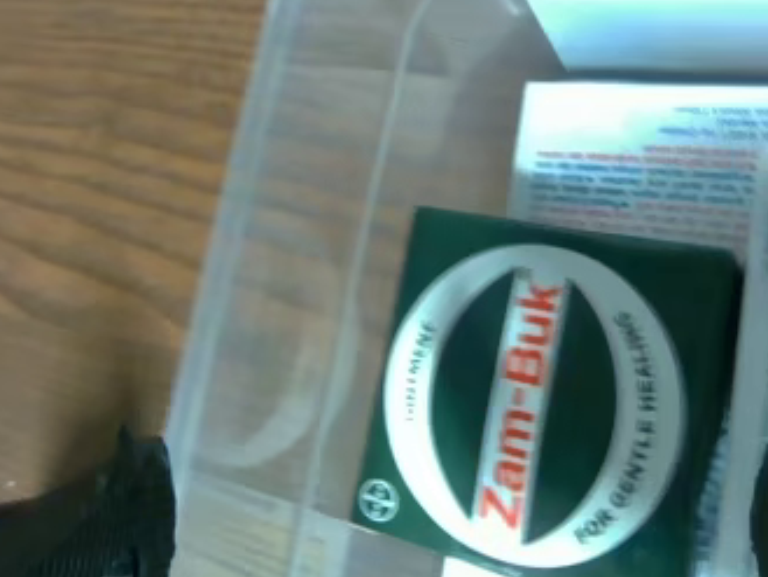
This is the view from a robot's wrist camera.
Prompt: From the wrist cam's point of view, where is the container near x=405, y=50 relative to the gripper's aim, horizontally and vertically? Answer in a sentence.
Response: It needs 11mm to the left and 42mm up.

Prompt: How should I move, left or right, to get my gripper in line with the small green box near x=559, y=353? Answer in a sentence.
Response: I'd say right.

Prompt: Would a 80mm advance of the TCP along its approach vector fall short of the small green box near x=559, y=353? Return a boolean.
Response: false

